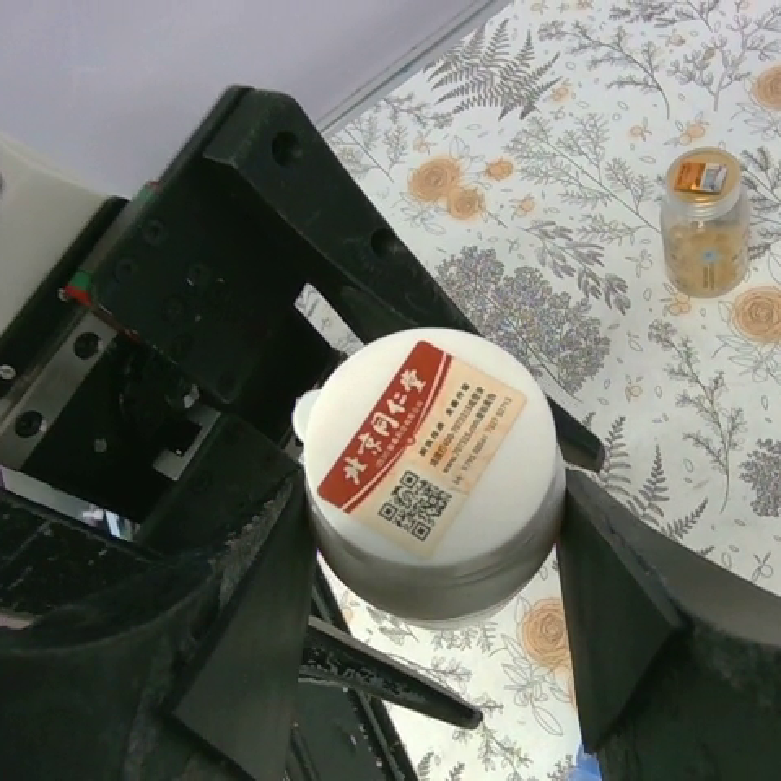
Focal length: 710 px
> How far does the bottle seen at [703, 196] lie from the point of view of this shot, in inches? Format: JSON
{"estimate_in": 15.0}
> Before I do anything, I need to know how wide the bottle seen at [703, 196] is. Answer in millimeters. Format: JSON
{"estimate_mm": 48}
